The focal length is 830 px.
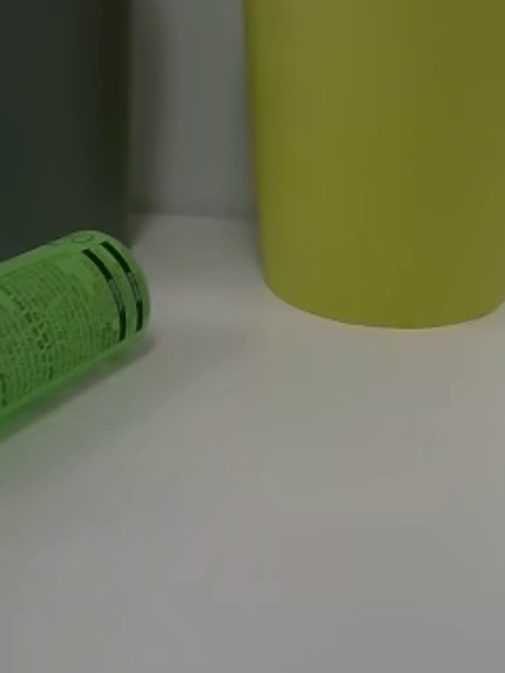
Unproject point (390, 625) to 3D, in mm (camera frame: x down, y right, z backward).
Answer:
(97, 46, -266)

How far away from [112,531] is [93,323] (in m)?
0.11

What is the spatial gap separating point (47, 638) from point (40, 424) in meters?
0.14

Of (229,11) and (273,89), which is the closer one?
(273,89)

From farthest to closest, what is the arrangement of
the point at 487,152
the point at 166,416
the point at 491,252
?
1. the point at 491,252
2. the point at 487,152
3. the point at 166,416

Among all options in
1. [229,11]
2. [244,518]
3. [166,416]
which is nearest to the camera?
[244,518]

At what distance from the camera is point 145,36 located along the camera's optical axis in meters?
0.59

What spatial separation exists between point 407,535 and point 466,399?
11.3 centimetres

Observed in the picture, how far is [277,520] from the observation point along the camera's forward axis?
317 mm

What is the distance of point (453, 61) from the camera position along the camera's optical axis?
399 millimetres

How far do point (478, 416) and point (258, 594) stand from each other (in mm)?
160

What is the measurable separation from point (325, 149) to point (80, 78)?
14.6cm

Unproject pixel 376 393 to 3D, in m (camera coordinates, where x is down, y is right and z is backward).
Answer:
(0.029, 0.061, -0.406)

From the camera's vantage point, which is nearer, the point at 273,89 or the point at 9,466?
the point at 9,466

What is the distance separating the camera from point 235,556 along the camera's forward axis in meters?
0.30

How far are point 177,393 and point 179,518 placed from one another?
0.10m

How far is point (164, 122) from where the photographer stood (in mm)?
619

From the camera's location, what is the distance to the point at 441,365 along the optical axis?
0.43 meters

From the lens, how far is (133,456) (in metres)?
0.35

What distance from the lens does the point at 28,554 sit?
0.974 feet

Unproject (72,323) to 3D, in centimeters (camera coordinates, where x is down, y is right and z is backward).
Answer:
(-0.5, -8.2, -37.8)

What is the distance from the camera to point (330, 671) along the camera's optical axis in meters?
0.25

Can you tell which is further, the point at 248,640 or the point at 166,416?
the point at 166,416
